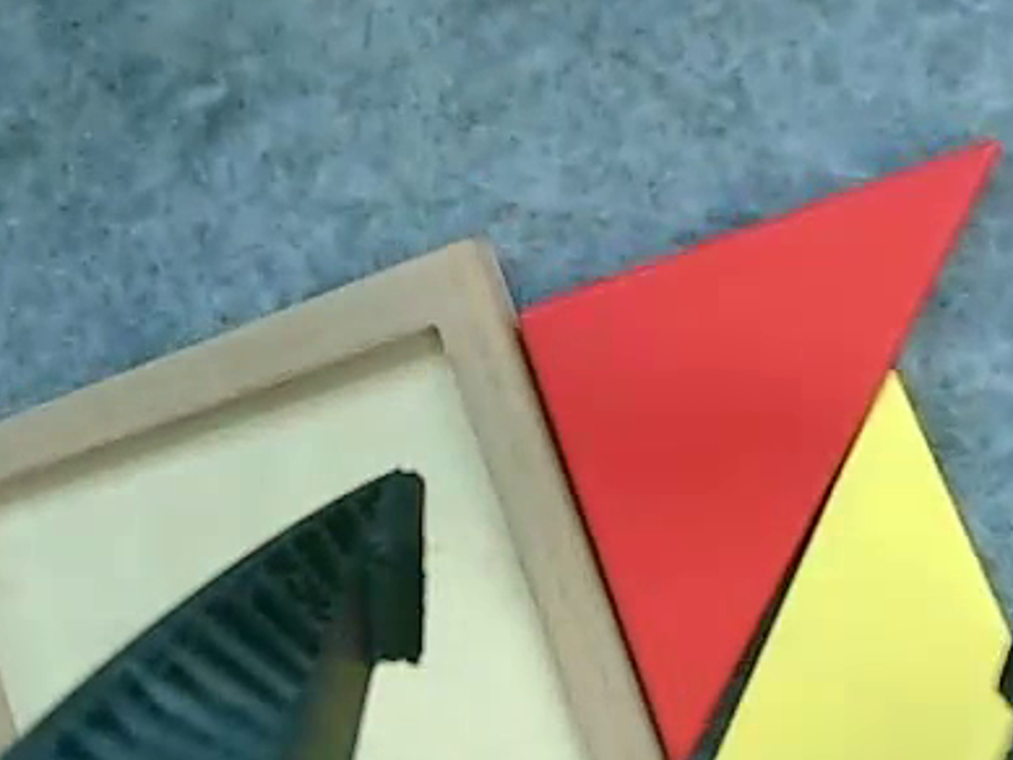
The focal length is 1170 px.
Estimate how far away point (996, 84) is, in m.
0.16
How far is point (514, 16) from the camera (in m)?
0.18
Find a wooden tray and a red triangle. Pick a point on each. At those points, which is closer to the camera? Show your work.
Wooden tray: pixel (42, 534), depth ≈ 20.1 cm
Red triangle: pixel (709, 378), depth ≈ 16.2 cm
Depths: 16.2 < 20.1
Answer: red triangle
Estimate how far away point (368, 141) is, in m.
0.18
